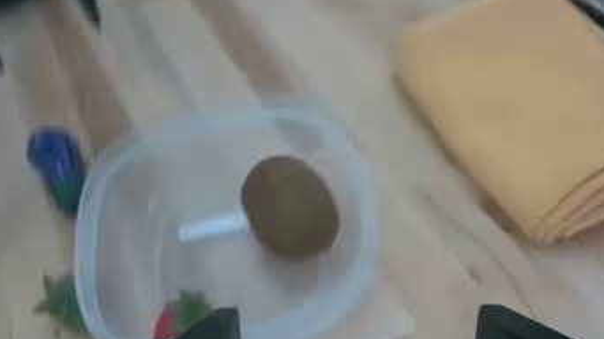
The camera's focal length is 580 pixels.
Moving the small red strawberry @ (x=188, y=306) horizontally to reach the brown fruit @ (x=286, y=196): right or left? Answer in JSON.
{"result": "right"}

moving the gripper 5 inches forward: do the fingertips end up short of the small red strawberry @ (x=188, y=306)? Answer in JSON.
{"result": true}

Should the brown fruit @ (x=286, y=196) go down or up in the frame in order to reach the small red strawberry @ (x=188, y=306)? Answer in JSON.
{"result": "down"}

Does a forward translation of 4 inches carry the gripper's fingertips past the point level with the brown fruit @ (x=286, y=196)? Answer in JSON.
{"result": false}

